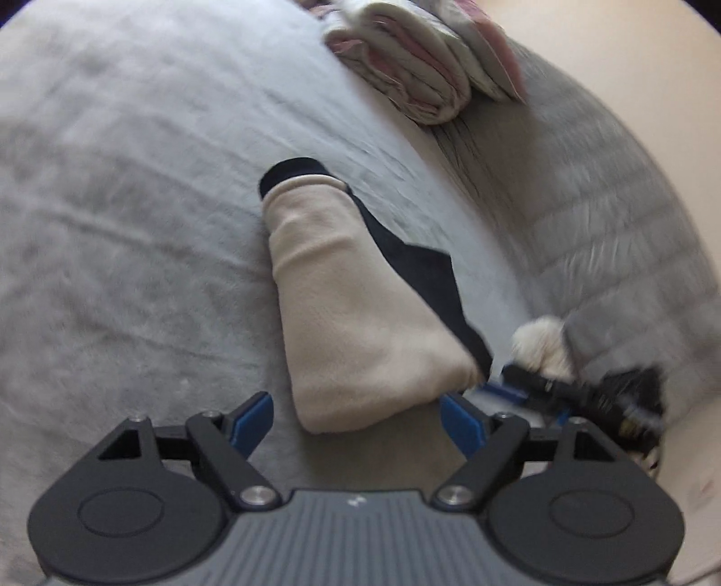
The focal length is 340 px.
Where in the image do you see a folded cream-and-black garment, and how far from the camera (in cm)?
[356, 311], 18.4 cm

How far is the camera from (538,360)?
55.9 centimetres

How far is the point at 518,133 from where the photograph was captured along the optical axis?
900mm

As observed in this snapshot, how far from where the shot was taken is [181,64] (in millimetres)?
219

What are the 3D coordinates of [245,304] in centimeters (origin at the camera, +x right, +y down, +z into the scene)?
(-6.0, -0.6, 17.4)

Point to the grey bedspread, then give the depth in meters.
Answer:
(135, 226), 0.137 meters

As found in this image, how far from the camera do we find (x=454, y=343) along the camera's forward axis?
238 mm

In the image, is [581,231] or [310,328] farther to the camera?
[581,231]

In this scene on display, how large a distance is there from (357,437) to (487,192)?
0.928 meters

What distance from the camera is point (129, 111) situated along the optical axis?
158 millimetres

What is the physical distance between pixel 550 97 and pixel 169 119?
49.41 inches

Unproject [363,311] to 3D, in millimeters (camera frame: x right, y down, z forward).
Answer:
(4, -3, 187)

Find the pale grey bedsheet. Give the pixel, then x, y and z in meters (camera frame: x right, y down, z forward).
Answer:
(135, 203), at (-0.116, -0.059, 0.141)

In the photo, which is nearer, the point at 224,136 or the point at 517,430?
the point at 517,430

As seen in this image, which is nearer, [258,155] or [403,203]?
[258,155]

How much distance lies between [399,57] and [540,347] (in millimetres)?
865

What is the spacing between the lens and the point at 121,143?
5.78 inches

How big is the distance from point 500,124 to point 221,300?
1159 mm

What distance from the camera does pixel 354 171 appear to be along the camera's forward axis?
0.389 m

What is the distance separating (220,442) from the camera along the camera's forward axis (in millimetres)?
78
